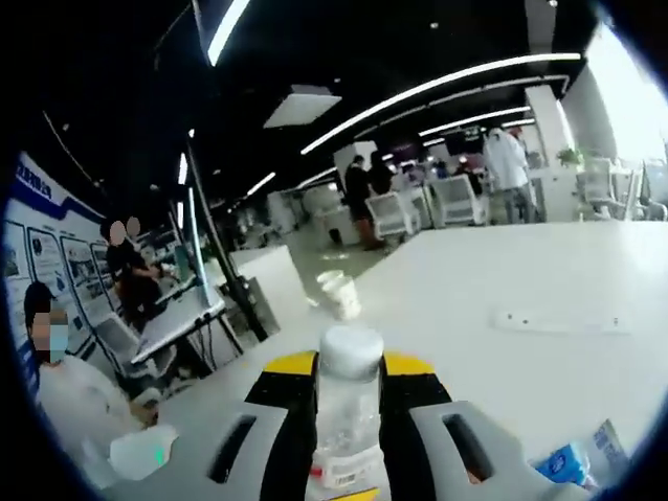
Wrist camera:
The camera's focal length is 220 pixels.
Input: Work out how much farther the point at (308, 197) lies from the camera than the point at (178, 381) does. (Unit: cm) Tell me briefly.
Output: The point at (308, 197) is 365 cm farther back.
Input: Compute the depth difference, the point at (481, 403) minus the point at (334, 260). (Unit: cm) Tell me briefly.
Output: That's about -361 cm.
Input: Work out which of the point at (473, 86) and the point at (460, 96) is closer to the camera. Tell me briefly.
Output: The closer one is the point at (473, 86).
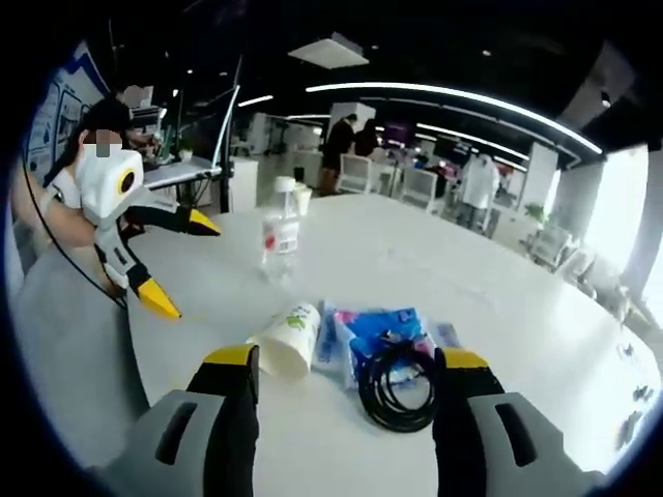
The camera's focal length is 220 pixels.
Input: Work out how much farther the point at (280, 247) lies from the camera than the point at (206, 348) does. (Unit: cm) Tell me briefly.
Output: The point at (280, 247) is 11 cm farther back.
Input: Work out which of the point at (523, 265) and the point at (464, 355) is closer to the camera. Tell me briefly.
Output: The closer one is the point at (464, 355).
